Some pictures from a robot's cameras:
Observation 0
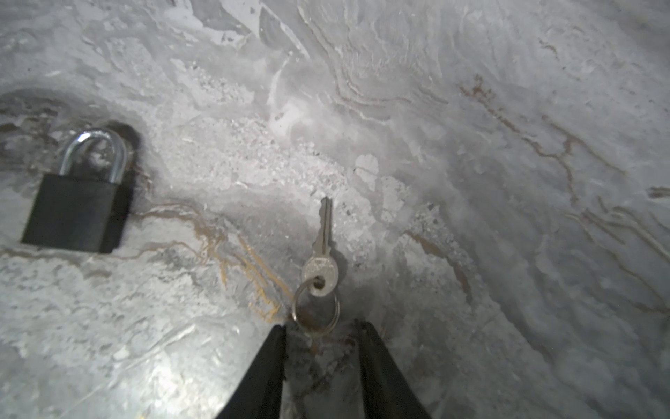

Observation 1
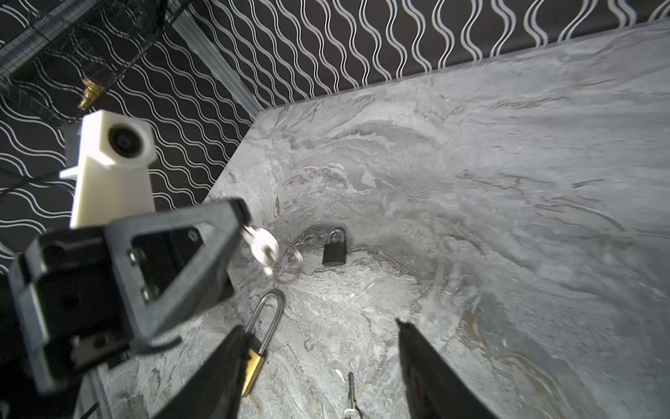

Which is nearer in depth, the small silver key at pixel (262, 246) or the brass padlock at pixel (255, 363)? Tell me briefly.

Closer: the small silver key

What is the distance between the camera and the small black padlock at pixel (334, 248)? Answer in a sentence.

I'd estimate 12.8 inches.

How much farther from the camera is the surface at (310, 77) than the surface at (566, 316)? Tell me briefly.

16.3 inches.

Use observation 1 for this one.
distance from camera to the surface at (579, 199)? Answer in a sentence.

It's about 8.8 inches away.

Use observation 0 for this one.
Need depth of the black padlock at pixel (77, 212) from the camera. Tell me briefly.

Looks like 3.8 inches.

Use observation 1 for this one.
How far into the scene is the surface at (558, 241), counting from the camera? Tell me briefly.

Maybe 8.5 inches.

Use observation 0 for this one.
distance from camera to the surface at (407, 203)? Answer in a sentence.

I'd estimate 4.4 inches.

